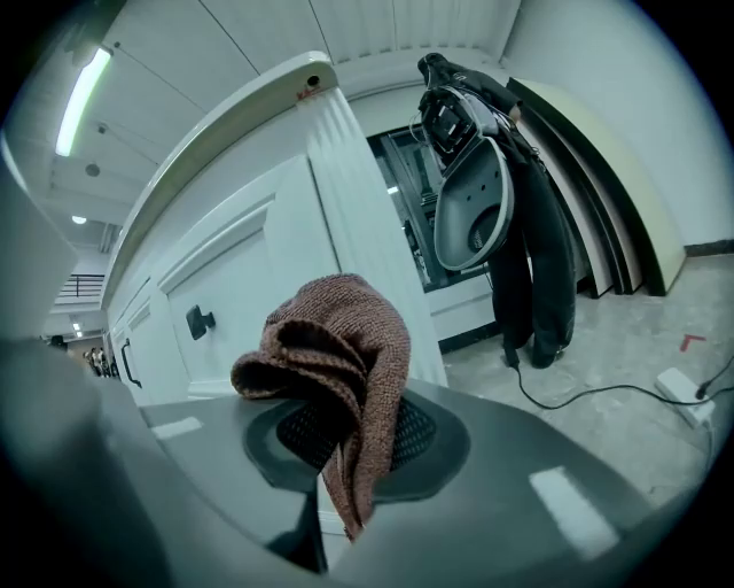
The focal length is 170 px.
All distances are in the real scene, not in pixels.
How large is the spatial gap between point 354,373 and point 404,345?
0.094ft

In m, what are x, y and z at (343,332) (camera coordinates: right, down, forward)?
(-0.011, 0.021, 0.081)

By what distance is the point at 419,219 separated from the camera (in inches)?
51.69

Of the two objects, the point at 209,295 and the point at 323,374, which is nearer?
the point at 323,374

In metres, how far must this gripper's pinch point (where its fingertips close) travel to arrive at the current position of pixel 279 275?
0.091

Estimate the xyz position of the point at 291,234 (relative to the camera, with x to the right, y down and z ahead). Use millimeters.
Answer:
(-58, -41, 126)

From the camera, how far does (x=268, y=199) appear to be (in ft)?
0.402

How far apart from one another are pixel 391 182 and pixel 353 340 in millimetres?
1571

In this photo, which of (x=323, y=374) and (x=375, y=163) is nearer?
(x=323, y=374)

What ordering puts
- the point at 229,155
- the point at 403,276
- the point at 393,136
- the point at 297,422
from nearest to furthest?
1. the point at 297,422
2. the point at 403,276
3. the point at 229,155
4. the point at 393,136

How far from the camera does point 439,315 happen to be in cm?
105.3

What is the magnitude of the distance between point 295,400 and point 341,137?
0.193m

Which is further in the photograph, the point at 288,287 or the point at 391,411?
the point at 288,287

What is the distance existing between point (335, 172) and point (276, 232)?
0.219ft

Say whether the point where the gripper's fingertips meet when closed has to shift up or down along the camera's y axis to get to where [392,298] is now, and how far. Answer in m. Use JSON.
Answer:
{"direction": "up", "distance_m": 0.046}

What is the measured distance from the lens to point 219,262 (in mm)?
140

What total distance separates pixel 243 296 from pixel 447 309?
1.111 meters

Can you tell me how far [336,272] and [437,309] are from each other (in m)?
1.093

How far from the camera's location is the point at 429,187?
1280 mm

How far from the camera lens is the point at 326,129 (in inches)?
4.85

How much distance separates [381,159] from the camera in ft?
4.372

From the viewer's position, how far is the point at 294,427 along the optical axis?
0.209 ft

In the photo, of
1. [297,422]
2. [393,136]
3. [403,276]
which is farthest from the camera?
[393,136]

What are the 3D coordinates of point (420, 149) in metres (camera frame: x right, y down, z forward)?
(0.491, -1.252, 1.290)

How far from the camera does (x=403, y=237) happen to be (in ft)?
0.379

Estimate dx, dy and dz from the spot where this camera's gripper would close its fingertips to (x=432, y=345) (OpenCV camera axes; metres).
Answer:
(0.054, -0.013, 0.007)

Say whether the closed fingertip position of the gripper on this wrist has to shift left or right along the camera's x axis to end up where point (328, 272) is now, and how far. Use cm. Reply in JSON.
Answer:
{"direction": "left", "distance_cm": 2.0}
